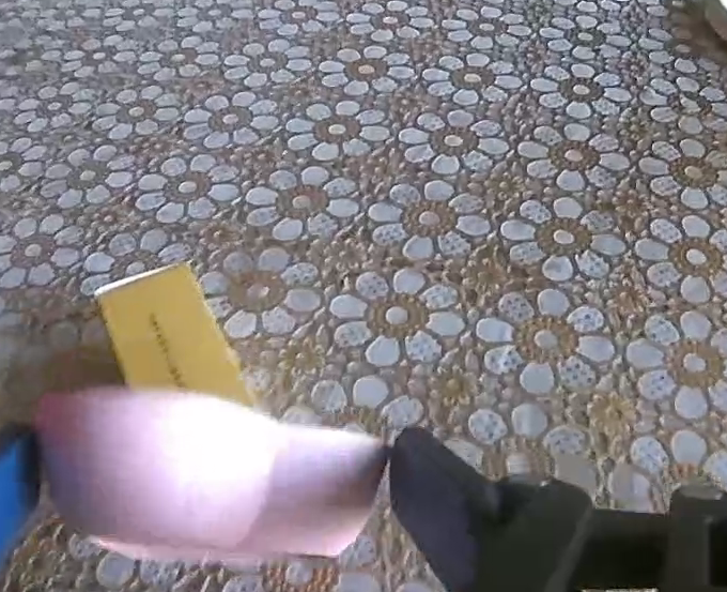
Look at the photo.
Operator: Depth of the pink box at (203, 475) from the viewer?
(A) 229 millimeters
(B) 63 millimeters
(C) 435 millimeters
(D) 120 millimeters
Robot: D
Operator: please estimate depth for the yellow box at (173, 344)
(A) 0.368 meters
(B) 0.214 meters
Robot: B
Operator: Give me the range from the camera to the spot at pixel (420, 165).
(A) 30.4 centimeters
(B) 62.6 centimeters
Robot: A
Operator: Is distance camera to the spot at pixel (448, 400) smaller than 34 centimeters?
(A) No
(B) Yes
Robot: B
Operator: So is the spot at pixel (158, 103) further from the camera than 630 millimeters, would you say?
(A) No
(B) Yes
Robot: A
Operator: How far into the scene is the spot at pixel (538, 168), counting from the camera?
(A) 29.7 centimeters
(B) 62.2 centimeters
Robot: A
